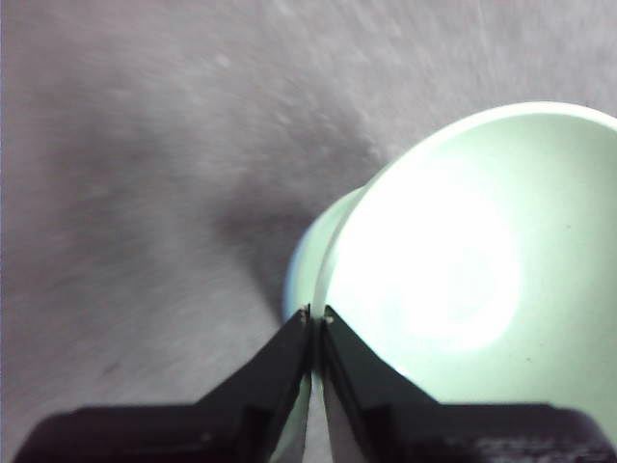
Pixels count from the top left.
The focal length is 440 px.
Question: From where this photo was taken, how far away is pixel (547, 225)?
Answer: 6.5 inches, roughly.

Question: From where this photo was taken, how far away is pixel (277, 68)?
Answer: 14.2 inches, roughly.

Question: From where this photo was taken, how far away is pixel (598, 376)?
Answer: 6.5 inches, roughly.

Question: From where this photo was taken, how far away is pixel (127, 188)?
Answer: 11.5 inches, roughly.

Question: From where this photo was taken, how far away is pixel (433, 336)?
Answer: 6.9 inches, roughly.

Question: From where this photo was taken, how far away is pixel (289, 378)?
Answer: 3.5 inches, roughly.

